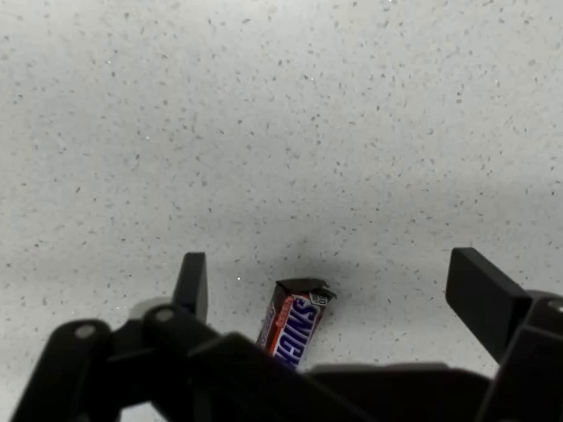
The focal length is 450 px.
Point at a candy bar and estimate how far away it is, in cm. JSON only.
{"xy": [298, 320], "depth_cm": 27.0}
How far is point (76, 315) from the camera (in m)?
0.28
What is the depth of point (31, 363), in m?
0.29
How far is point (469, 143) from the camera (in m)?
0.27
